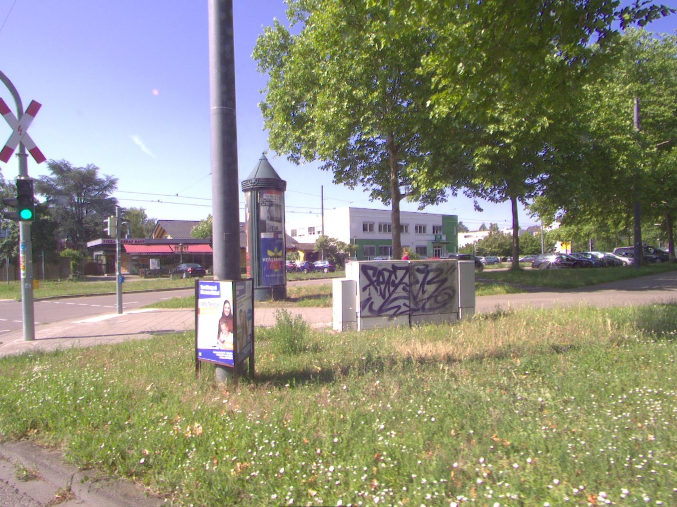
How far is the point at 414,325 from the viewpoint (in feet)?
28.8

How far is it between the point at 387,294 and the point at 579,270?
2584cm

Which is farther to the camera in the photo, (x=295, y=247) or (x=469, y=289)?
(x=295, y=247)

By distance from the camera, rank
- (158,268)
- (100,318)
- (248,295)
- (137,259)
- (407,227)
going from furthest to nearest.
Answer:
(407,227) > (137,259) > (158,268) > (100,318) > (248,295)

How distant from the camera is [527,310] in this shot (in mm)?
10491

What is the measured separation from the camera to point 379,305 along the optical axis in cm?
854

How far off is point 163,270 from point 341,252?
20.7 meters

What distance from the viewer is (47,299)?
54.5 ft

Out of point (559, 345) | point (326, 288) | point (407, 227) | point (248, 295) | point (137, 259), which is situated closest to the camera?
point (248, 295)

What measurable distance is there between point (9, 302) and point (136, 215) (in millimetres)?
68481

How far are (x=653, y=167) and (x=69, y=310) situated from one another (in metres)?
33.9

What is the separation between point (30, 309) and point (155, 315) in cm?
539

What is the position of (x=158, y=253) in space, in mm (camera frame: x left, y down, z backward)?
(19769, 3, -44654)

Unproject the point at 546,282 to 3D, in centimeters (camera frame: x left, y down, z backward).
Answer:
(-1010, 134, -2065)

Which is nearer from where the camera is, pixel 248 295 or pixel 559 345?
pixel 248 295

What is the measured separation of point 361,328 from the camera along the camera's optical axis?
8.43 meters

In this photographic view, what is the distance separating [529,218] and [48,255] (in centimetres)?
4416

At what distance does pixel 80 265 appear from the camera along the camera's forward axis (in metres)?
49.3

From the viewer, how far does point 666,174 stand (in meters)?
27.8

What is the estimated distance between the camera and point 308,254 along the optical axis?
202ft

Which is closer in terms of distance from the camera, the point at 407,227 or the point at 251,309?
the point at 251,309

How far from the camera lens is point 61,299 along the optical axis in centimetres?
1644

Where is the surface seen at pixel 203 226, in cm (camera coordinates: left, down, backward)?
(1720, -327, -5229)
